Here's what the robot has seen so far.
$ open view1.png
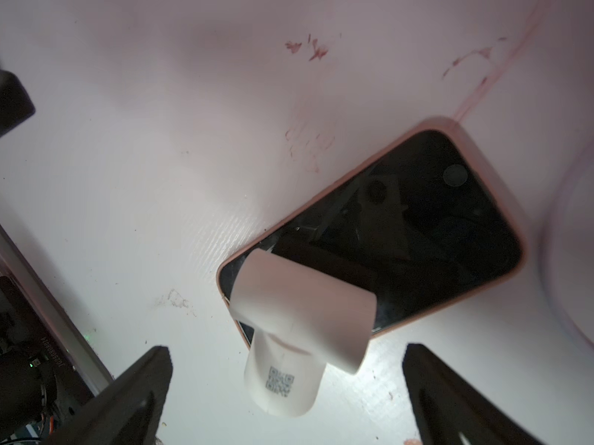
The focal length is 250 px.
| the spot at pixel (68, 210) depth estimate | 0.208 m |
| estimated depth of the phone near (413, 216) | 0.124 m |
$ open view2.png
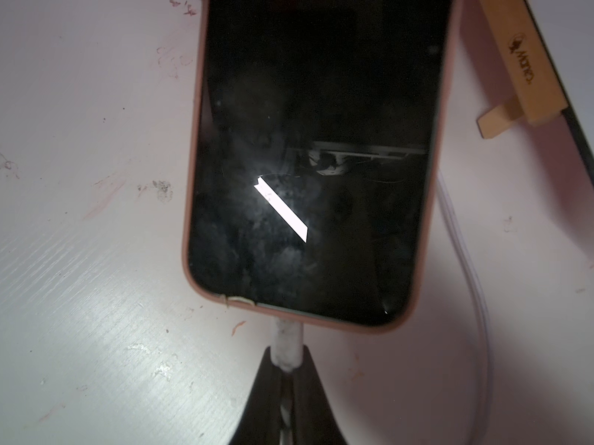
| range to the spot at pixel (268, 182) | 0.079 m |
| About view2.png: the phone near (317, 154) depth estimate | 0.078 m |
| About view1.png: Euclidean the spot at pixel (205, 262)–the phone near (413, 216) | 0.133 m |
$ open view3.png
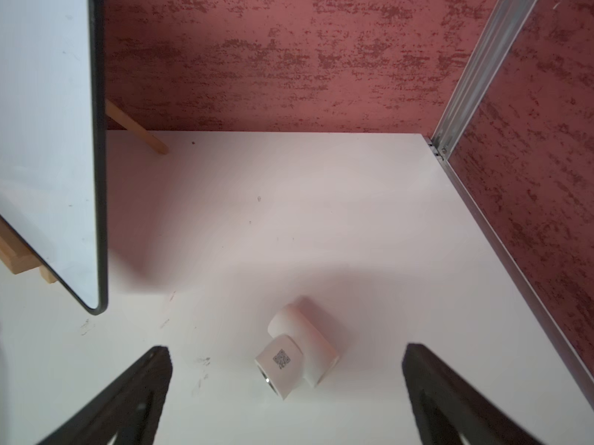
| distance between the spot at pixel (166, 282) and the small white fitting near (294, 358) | 0.171 m |
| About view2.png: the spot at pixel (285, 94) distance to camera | 0.078 m |
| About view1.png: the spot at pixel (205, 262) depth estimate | 0.172 m |
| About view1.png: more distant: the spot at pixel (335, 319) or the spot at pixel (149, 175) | the spot at pixel (149, 175) |
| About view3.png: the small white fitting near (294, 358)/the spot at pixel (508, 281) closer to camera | the small white fitting near (294, 358) |
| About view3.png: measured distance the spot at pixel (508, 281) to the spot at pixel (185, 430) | 0.367 m |
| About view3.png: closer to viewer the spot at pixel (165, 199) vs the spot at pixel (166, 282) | the spot at pixel (166, 282) |
